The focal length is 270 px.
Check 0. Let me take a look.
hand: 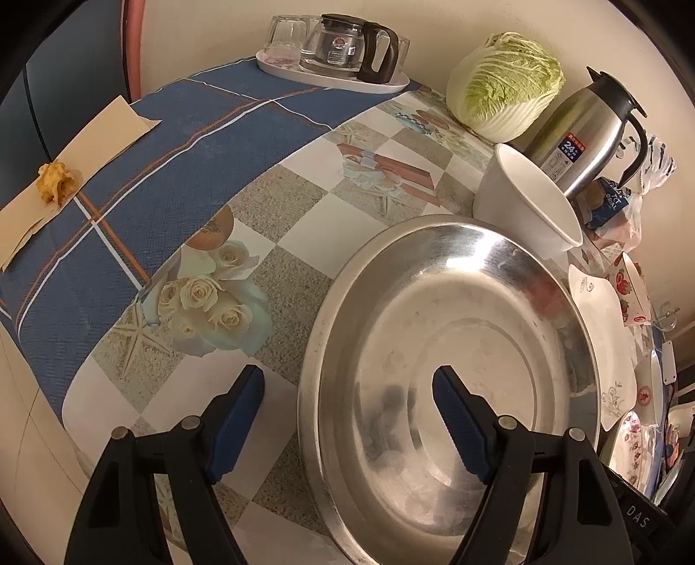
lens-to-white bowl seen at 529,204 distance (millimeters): 148
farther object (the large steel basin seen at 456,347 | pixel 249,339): large steel basin seen at 456,347
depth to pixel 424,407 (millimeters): 132
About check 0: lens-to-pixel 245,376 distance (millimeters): 100
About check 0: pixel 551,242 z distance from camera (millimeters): 161
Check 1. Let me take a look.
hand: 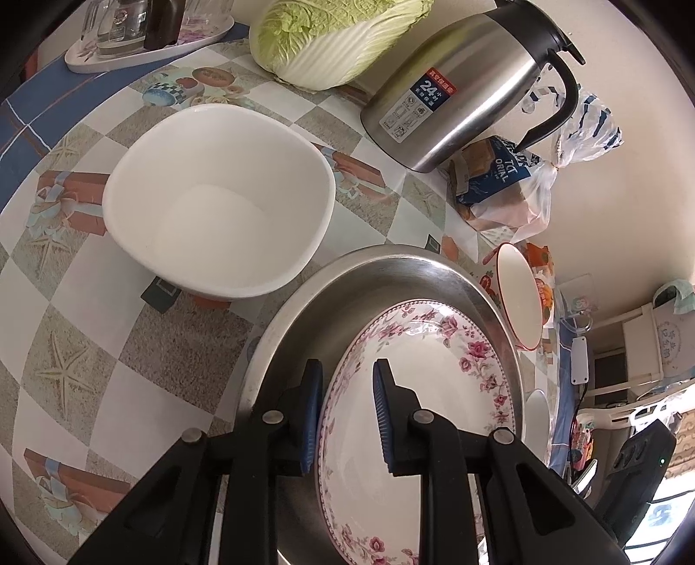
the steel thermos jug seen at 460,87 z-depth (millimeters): 182
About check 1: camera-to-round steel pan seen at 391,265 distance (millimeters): 149
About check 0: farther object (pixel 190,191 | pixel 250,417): pixel 190,191
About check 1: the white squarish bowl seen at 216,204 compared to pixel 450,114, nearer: white squarish bowl seen at 216,204
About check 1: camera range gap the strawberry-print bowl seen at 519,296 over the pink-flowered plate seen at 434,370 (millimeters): 68
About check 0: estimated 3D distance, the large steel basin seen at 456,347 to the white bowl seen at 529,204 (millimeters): 115
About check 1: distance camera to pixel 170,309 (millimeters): 130
